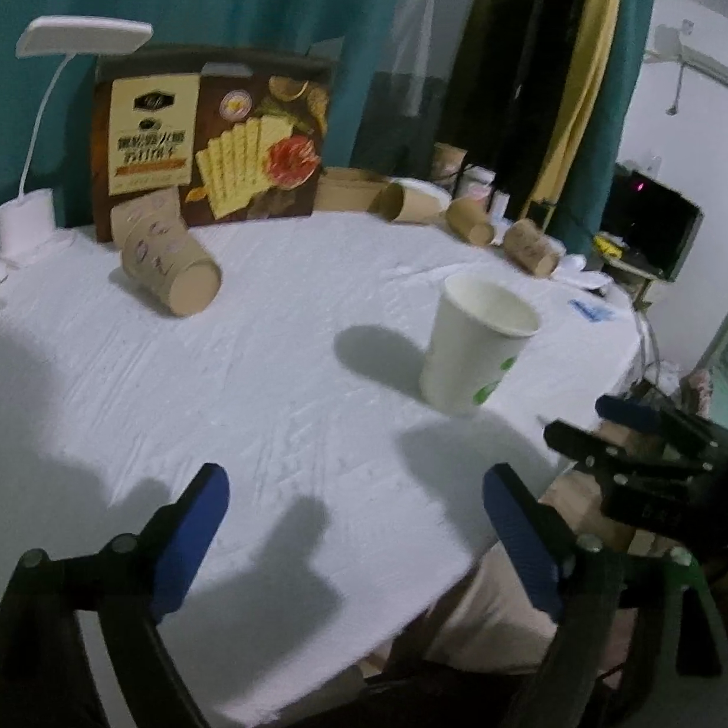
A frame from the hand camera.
(1) Mirror this picture across its horizontal midline: is the brown cracker box at (229, 127) now left or right of centre?
Solution: Left
(2) If the cup were shoved to the left across the picture, would it head toward the edge or the middle?
Solution: The middle
